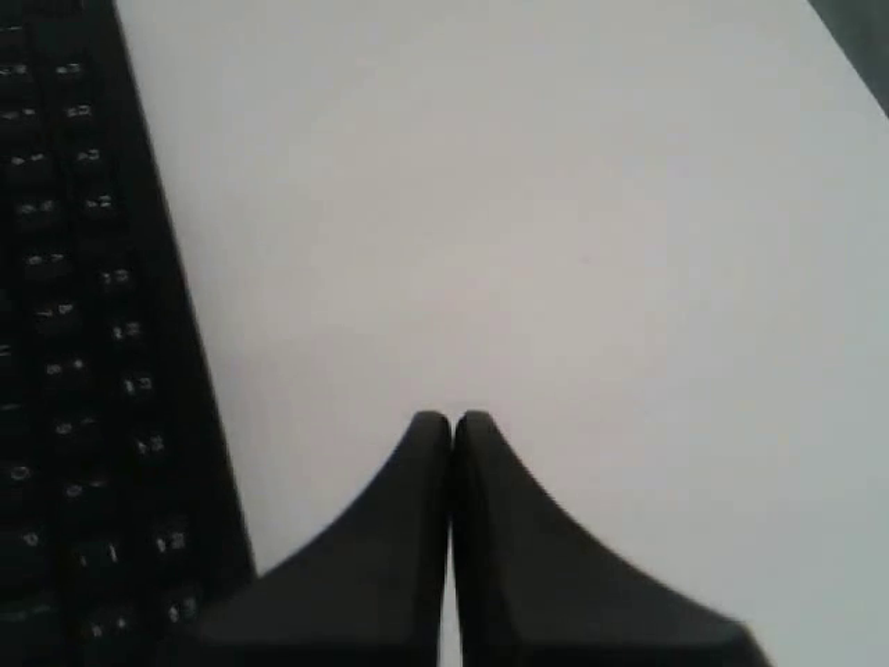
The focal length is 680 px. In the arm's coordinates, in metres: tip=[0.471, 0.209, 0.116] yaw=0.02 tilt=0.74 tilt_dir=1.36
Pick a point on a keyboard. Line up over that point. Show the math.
Keyboard: pixel (121, 521)
Going straight down, the gripper lands at: (365, 529)
Gap right in the picture ≈ -0.073 m
Gap up in the picture ≈ 0.000 m
Picture right, in the arm's axes = (cos(yaw), sin(yaw)) = (cos(0.02), sin(0.02)) = (1.000, 0.020)
Picture up, in the arm's axes = (-sin(yaw), cos(yaw)) = (-0.020, 1.000)
Move = gap right · picture right + gap up · picture up = -0.073 · (1.000, 0.020) + 0.000 · (-0.020, 1.000) = (-0.073, -0.001) m
New position = tip + move = (0.471, 0.209) + (-0.073, -0.001) = (0.398, 0.208) m
Distance to move = √((-0.073)² + (-0.001)²) = 0.073 m
Lined up before the move (within 0.02 m)? 0.073 ≥ 0.02, so no
